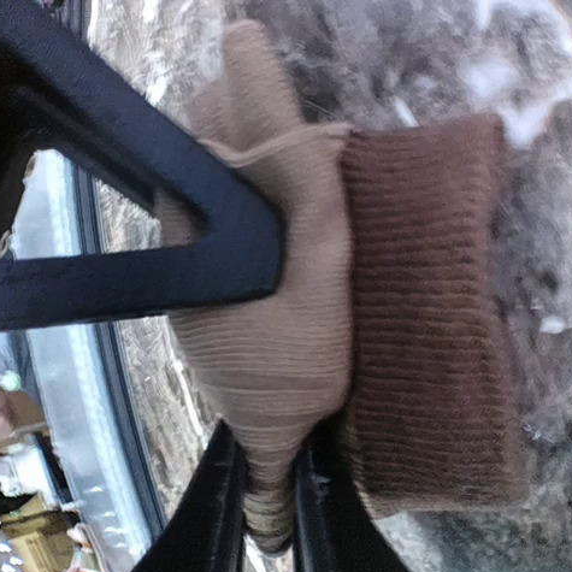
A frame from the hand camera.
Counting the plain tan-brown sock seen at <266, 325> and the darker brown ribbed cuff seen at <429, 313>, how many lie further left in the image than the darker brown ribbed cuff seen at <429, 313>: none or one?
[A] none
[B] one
B
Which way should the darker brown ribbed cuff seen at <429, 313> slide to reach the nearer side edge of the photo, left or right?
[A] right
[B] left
A
